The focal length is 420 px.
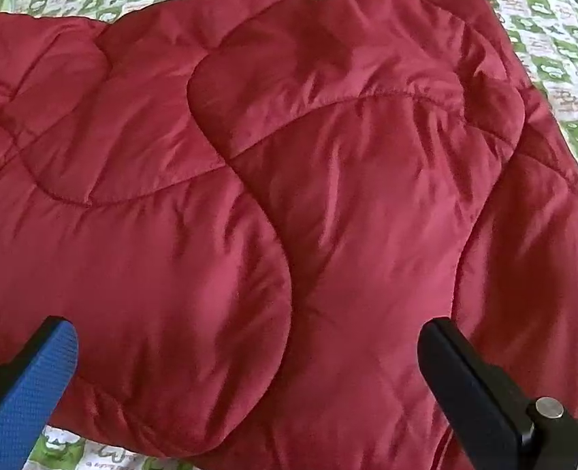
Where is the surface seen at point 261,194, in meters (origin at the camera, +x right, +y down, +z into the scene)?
(-0.011, -0.016, 0.170)

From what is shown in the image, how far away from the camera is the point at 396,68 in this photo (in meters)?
0.203

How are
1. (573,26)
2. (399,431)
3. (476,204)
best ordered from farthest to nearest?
1. (573,26)
2. (476,204)
3. (399,431)

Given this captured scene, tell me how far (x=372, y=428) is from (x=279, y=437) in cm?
3.3

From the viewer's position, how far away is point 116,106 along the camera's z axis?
201mm

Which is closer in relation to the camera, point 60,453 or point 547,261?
point 547,261

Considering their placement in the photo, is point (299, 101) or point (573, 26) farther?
point (573, 26)

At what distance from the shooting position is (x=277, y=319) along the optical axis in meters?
0.150

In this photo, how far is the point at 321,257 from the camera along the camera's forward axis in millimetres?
156

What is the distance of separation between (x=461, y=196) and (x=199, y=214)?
111 mm

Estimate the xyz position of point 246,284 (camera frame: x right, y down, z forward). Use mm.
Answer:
(-16, 19, 155)

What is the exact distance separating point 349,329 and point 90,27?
1.014 ft

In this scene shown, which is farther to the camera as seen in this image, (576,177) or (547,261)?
(576,177)

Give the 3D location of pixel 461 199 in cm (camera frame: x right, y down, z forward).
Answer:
(7.4, -1.4, 16.9)

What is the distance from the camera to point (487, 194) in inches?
6.85

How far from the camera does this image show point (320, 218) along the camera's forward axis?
16.1 cm

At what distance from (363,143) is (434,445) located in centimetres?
12.5

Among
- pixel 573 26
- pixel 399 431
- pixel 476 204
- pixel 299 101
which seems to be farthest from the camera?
pixel 573 26

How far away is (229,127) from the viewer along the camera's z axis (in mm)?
188

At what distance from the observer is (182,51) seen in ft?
0.768

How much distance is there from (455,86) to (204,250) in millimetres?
162

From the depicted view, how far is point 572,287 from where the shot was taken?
142mm

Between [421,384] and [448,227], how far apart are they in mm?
63
